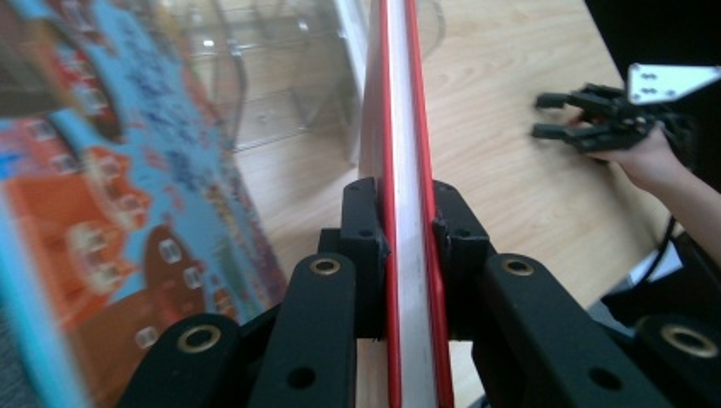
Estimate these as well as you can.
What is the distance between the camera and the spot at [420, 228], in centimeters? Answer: 9.0 centimeters.
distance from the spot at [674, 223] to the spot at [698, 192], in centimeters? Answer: 11.1 centimeters.
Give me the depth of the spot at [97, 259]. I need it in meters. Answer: 0.095 meters.
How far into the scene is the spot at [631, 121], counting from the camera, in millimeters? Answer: 452 millimeters.
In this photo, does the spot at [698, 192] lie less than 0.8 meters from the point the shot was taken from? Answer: Yep.
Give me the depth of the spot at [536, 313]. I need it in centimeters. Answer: 6.2 centimeters.
